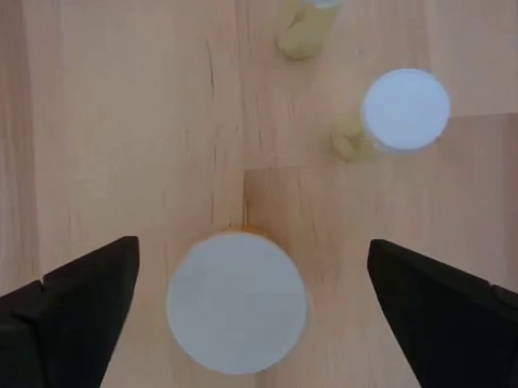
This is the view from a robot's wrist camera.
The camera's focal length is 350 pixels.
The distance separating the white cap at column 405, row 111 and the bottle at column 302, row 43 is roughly 2.8 inches.
